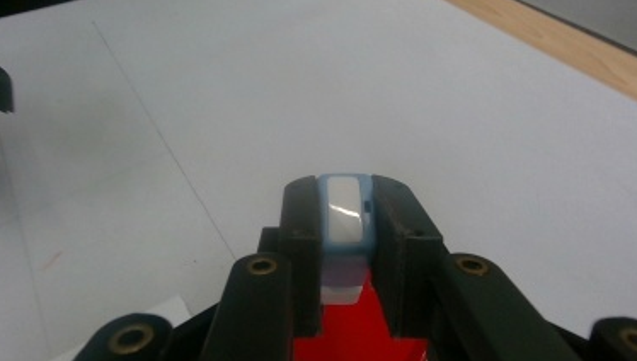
Of the point at 36,157 and the red dish at 360,355, the lower depth value goes to the red dish at 360,355.
Between the point at 571,0 and the point at 14,208, the one that comes first in depth is the point at 14,208.
Of the two, the point at 2,191 and the point at 489,40, the farther is the point at 489,40.
The camera depth at the point at 247,91 is 278 mm.
The camera is separated from the point at 571,176 by 229 mm.
The distance separating the red dish at 360,355 and the point at 571,176 is roughly 175 mm.
